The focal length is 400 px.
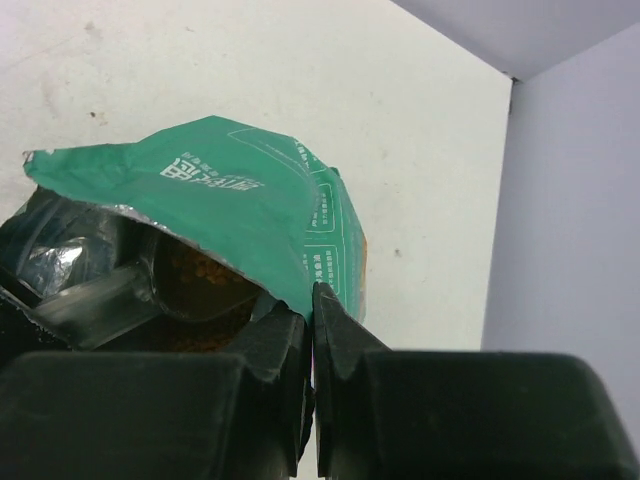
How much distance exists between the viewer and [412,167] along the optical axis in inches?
23.03

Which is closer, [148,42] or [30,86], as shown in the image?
[30,86]

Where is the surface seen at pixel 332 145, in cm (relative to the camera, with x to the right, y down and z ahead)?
(2.0, -12.5, 53.0)

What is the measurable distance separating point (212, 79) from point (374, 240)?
0.289m

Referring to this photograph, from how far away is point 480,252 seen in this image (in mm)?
624

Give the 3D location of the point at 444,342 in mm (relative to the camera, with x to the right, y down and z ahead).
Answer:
(185, 151, 572)

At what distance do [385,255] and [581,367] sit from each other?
1.698 feet

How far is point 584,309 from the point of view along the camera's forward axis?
528 mm

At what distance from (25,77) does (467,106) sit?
1.984 ft

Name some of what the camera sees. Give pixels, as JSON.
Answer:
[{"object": "green pouch", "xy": [240, 190]}]

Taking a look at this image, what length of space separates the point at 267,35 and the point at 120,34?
0.576 ft

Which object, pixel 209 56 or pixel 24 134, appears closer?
pixel 24 134

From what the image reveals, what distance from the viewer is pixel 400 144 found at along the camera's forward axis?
1.905 feet

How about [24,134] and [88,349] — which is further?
[24,134]

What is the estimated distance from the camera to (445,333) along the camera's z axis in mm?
575

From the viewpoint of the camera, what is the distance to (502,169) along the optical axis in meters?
0.674

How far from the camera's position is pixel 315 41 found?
0.539 metres

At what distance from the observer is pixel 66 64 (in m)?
0.403
